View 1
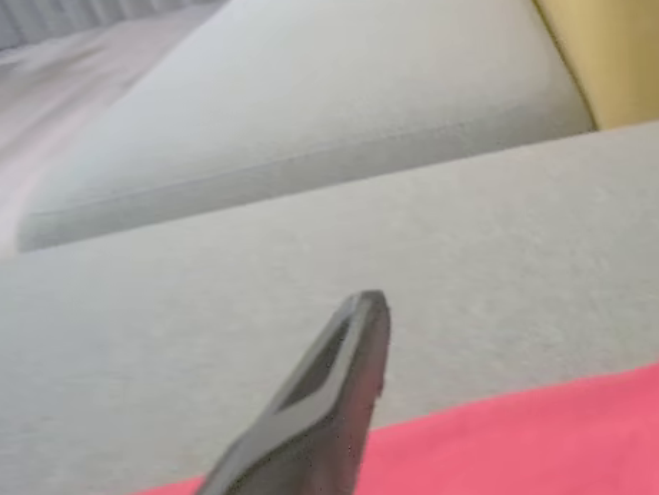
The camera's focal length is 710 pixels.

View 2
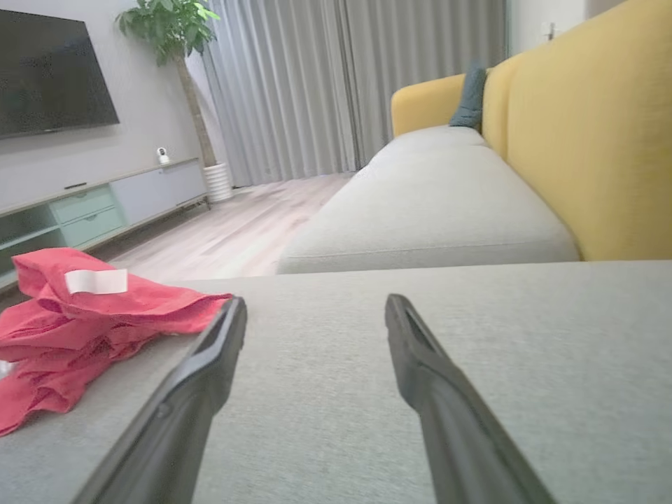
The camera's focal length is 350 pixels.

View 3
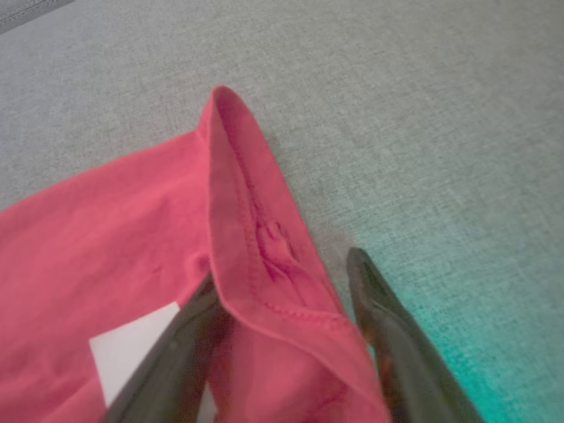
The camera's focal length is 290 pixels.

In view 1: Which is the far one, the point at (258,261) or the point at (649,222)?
the point at (258,261)
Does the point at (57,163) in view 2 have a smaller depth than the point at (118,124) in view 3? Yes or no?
no
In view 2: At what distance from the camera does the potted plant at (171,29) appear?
roughly 308.2 cm
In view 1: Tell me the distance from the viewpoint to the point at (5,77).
roughly 348.1 cm
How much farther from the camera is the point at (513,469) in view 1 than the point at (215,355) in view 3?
12.4 cm
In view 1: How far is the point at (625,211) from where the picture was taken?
roughly 32.2 cm
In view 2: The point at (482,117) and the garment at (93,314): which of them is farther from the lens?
the point at (482,117)
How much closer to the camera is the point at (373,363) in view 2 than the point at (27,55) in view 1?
362.4 cm
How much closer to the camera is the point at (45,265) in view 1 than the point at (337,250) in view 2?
18.9 cm
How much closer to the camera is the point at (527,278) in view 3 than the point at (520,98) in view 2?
106.8 cm
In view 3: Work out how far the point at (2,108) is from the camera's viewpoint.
roughly 16.3 cm
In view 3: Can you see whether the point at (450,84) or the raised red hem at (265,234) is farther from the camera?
the point at (450,84)
